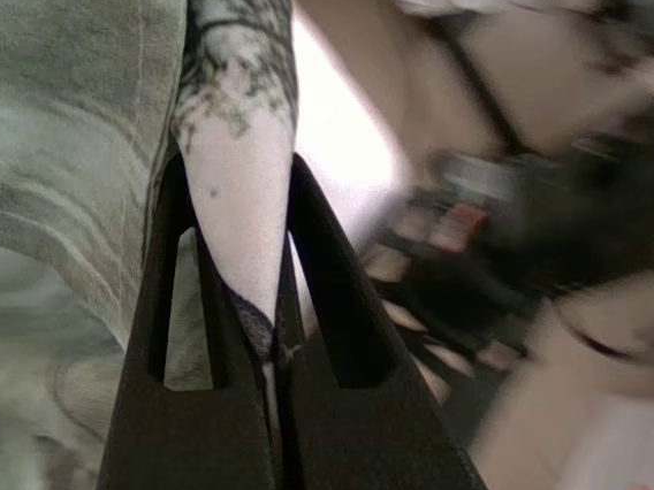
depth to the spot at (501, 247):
526 millimeters
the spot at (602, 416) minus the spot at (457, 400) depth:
1179 millimeters
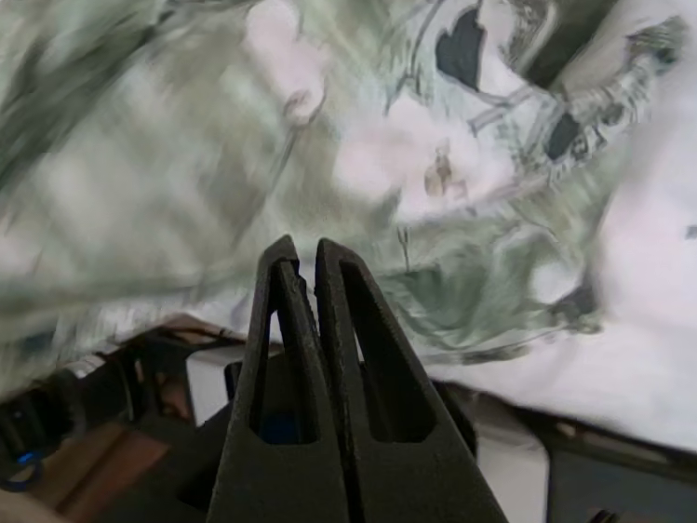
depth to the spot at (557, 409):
424 millimeters
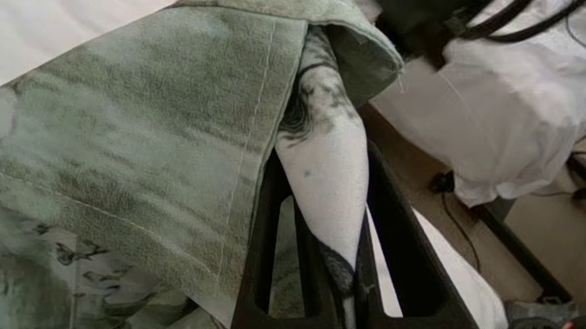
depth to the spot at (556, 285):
1596 millimeters
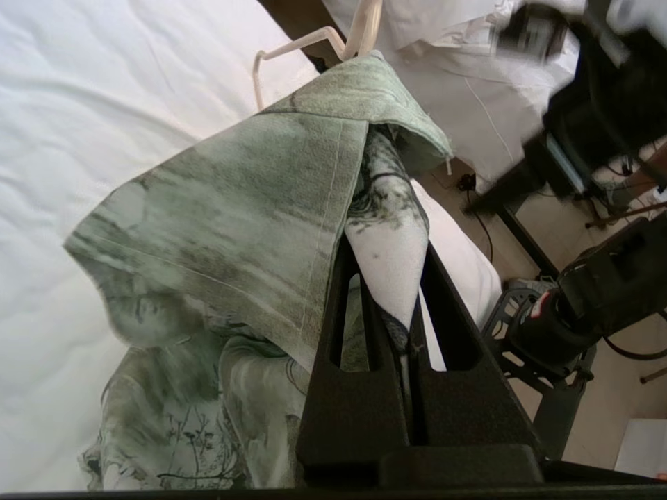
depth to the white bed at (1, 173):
451 millimeters
